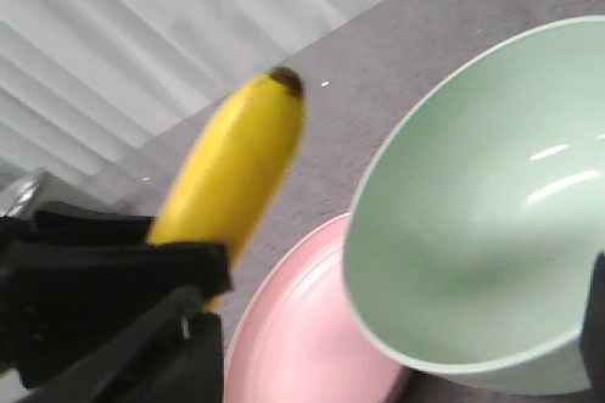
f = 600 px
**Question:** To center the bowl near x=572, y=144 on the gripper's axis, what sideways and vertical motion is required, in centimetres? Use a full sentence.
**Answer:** Aligning the claw with the bowl near x=572, y=144 in the tool frame takes 10.7 cm to the right and 4.5 cm down.

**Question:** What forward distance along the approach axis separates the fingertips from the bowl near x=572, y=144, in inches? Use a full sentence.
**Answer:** The bowl near x=572, y=144 lies ahead of the gripper tips, along the gripper axis, by 9.5 in.

